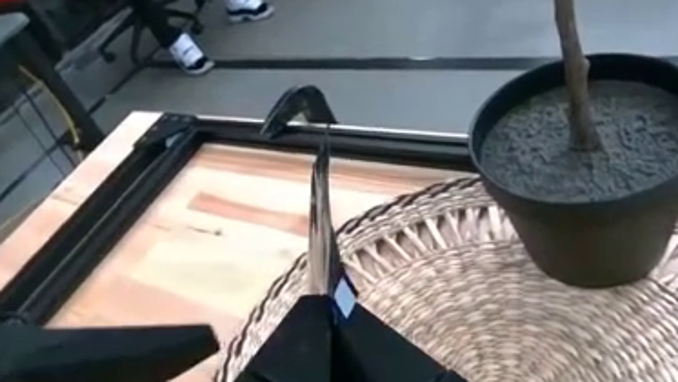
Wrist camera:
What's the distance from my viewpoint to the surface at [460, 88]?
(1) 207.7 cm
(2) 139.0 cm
1
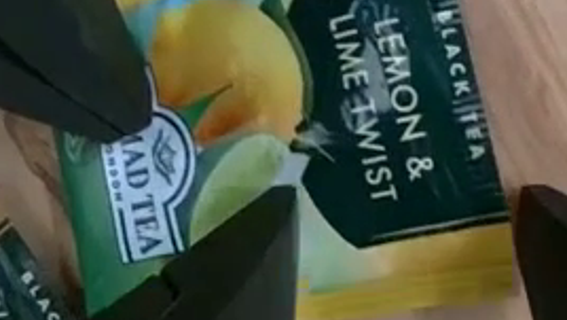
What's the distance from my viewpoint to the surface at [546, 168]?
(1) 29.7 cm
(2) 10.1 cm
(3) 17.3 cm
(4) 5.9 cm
2
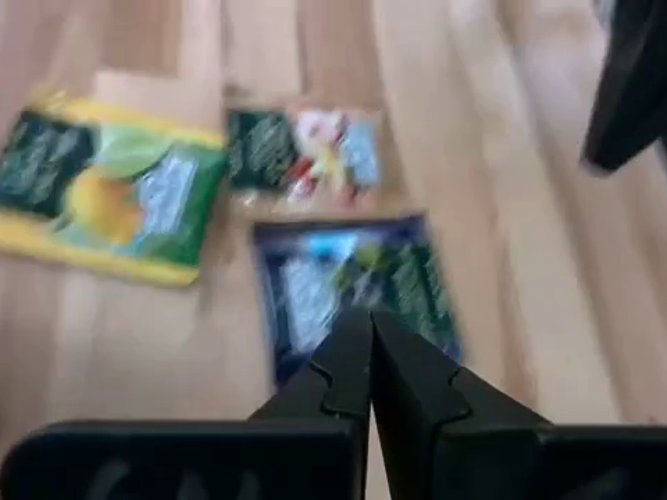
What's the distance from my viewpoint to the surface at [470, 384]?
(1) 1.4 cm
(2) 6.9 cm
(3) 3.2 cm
2
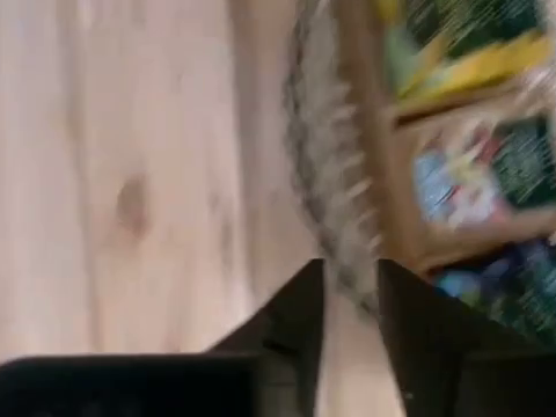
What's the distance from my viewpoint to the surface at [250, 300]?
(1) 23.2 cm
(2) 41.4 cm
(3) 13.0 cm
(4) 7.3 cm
1
